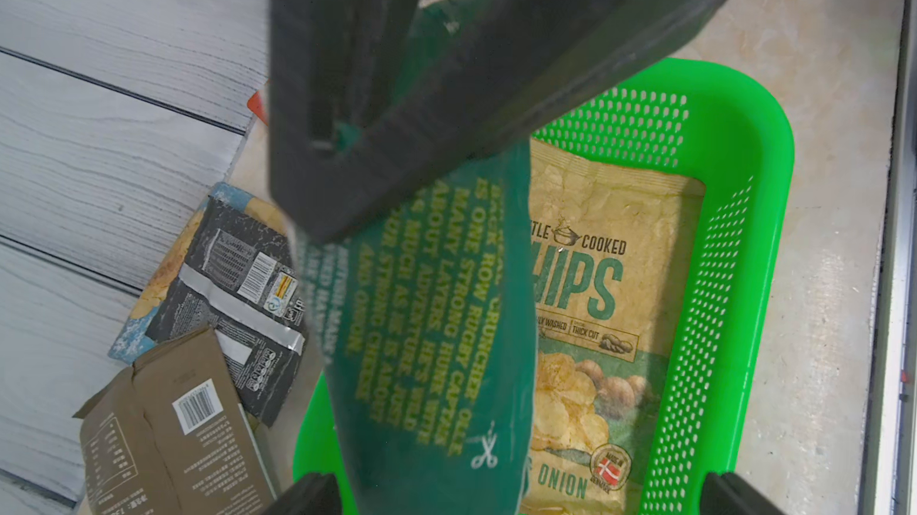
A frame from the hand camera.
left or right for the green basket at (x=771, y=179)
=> right
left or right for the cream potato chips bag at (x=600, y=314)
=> right
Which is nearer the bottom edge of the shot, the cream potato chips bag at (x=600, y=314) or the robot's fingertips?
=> the robot's fingertips
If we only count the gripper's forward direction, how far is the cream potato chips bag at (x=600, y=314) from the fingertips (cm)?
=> 20.2 cm
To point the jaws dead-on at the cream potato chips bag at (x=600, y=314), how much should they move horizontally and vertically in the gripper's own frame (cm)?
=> right: 7.7 cm, down: 9.5 cm
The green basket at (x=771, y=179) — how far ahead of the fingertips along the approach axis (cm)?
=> 17.6 cm
